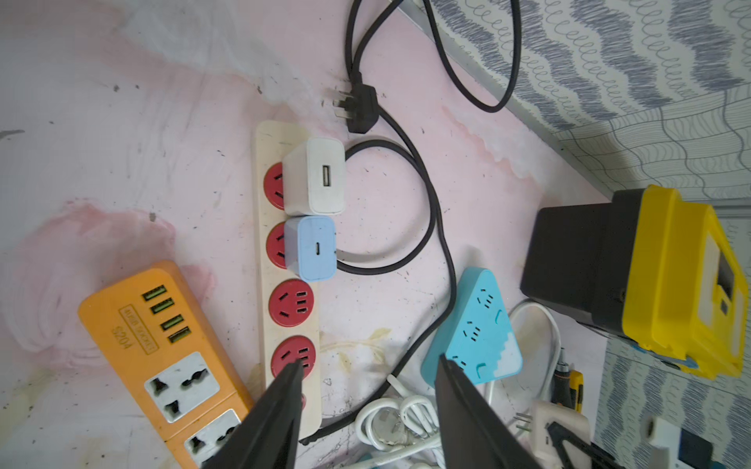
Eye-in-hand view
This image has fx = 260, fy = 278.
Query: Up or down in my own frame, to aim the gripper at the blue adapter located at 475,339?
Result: Down
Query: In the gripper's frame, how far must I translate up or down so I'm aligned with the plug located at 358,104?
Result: Up by 0.074 metres
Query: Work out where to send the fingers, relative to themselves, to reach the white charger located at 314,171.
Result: Left by 0.034 metres, up by 0.045 metres, forward by 0.095 metres
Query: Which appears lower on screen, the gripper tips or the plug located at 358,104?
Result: The gripper tips
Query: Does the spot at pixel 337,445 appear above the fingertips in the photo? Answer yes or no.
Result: No
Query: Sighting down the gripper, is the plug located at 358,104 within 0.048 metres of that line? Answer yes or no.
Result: No
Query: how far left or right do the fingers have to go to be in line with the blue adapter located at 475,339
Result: Right by 0.126 metres
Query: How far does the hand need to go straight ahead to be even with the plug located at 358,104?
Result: Approx. 0.196 metres
